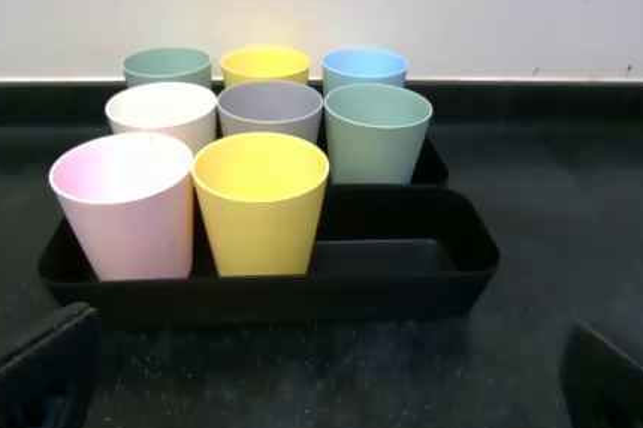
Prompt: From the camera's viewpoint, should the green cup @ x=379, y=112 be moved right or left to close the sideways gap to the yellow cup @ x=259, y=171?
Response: left

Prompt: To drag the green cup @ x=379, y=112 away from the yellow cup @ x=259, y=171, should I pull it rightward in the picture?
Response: yes

